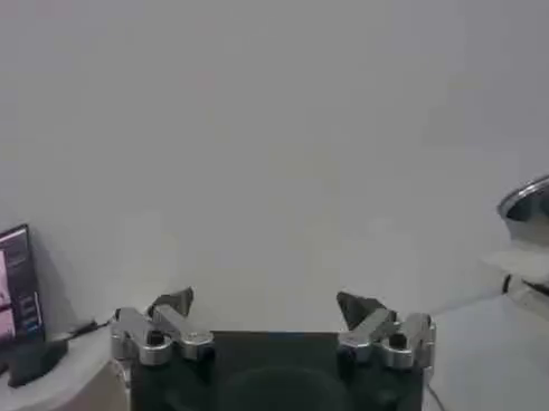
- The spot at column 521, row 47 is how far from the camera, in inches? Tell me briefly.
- Close to 25.3 in.
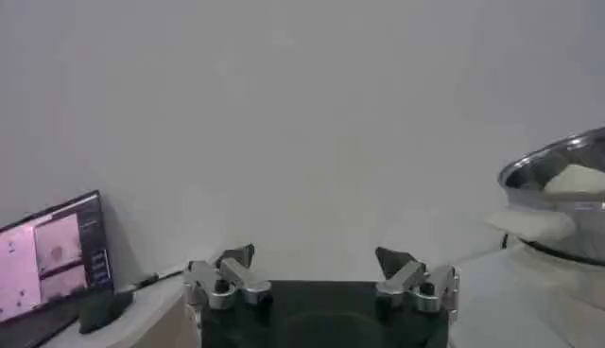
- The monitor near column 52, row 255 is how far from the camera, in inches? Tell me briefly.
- Close to 29.7 in.
